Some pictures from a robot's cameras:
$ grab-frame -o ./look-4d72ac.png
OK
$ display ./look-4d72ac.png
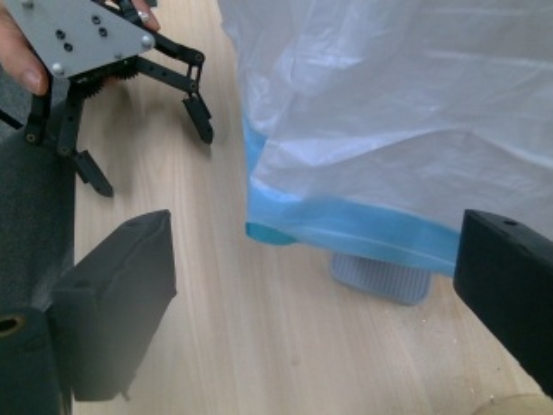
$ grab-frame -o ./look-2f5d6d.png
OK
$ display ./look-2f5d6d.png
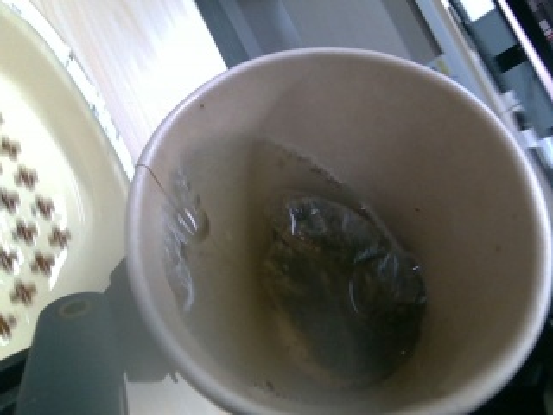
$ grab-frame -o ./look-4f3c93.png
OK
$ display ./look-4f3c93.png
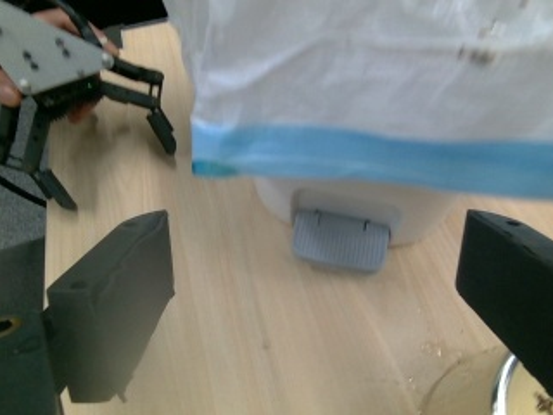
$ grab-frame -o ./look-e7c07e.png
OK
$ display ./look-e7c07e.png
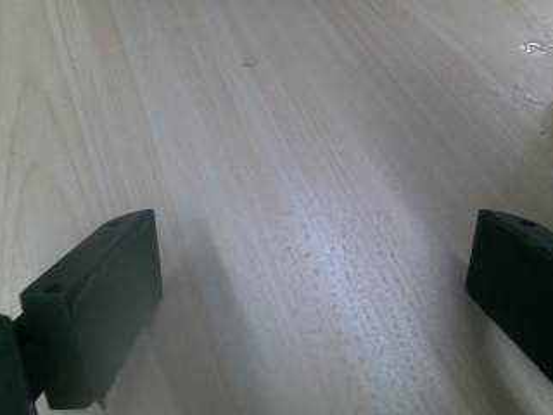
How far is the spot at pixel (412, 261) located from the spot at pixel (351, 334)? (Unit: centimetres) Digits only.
2.7

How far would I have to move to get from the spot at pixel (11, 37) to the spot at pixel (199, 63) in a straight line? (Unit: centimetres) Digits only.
8.1

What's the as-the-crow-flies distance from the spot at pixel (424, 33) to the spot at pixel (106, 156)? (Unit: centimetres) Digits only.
13.0

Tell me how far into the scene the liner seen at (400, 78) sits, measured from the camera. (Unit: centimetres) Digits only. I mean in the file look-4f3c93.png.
11.7

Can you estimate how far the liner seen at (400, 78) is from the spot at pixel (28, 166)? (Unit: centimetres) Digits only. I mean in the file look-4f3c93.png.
28.5

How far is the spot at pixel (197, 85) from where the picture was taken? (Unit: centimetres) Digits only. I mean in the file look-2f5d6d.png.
37.8

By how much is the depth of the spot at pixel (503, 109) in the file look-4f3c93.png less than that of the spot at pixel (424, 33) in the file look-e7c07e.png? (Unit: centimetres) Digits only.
4.2

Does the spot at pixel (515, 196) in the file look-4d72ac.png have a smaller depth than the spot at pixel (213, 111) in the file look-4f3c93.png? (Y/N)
Y

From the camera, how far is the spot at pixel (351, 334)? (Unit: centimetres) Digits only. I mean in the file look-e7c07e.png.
9.6

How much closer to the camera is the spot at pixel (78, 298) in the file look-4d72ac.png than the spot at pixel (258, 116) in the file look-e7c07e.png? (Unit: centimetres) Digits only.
6.7

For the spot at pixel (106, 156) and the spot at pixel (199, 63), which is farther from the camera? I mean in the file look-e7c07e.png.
spot at pixel (199, 63)

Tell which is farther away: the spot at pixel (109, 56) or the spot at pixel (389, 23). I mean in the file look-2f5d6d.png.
spot at pixel (389, 23)

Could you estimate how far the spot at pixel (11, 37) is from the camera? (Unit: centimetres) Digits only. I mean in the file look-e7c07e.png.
15.3

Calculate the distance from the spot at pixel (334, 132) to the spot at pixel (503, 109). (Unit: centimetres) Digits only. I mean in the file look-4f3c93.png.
5.4

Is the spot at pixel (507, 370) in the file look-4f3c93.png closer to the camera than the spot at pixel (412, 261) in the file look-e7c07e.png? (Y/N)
N

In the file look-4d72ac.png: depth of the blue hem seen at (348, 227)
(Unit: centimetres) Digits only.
12.8

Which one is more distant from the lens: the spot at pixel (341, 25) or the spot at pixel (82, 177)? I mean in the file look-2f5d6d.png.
spot at pixel (341, 25)

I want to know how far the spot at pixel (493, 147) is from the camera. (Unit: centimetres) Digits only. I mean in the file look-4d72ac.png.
9.3

